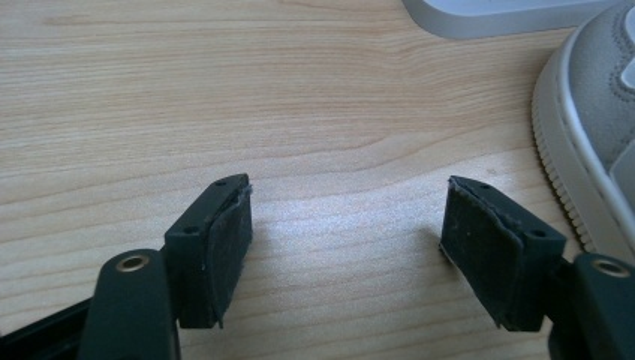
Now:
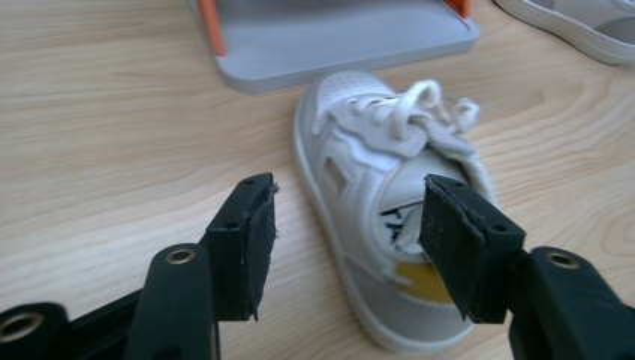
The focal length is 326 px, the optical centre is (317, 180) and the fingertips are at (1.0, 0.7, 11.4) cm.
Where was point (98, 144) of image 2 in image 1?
[256, 86]
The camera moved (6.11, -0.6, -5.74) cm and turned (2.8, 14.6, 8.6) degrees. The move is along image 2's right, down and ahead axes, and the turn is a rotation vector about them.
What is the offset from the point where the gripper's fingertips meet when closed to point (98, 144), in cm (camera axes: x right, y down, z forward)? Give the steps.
Match in image 1: (256, 86)
Lens distortion: small
Corrected for the turn = (256, 86) rotated by (-2.8, -14.6, -8.6) degrees = (151, 113)
Disparity in x = 151 − 98 = 53 px
Pixels from centre = 151 − 317 = -166 px
Depth = (focal length × move right − pixels from centre × move ahead) ÷ disparity = (326 × 6.11 − (-166) × (-5.74)) ÷ 53 = (1991.86 − 952.84) ÷ 53 = 1039.02 ÷ 53 = 19.6 cm
Right of the camera = (x − centre x) × depth ÷ focal length = (98 − 317) × 19.6 ÷ 326 = -13.2 cm
Down from the camera = (y − centre y) × depth ÷ focal length = (144 − 180) × 19.6 ÷ 326 = -2.2 cm
Offset = (right, down, depth) − fingertips = (-13.2, -2.2, 19.6) − (1.0, 0.7, 11.4) = (-14.2, -2.9, 8.2) cm
Would the fingertips close on that exact spot? no
